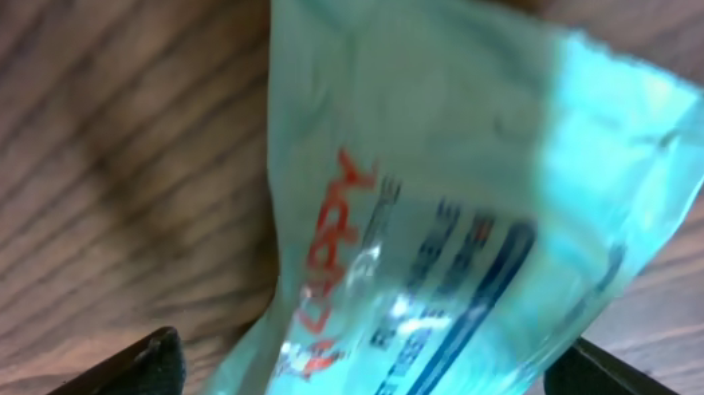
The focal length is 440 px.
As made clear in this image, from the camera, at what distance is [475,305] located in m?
0.08

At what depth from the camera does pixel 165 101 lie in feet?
0.29

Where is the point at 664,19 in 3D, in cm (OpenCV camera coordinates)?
(5.5, -3.1, 7.4)

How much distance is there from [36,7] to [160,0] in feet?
0.08

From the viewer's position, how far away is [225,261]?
0.11 meters

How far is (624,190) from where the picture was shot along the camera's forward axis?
79 mm

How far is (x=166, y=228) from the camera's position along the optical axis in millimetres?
105

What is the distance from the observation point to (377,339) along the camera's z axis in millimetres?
78

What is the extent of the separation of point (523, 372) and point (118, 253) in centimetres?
9.9

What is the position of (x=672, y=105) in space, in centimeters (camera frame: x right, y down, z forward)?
(5.8, -1.7, 7.7)

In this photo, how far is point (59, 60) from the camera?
3.36 inches

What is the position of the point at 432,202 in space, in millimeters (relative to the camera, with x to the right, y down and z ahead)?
(14, 1, 73)

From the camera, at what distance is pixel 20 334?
0.13m

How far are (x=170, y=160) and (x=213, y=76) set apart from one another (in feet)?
0.07

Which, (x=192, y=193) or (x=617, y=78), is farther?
(x=192, y=193)

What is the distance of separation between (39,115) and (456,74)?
3.37 inches

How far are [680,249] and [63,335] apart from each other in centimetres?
16.7

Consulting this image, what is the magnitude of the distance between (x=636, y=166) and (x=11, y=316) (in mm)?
162

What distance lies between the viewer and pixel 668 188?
8.1 centimetres

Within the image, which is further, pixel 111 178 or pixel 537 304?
pixel 111 178

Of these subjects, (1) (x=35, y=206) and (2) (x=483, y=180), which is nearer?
(2) (x=483, y=180)
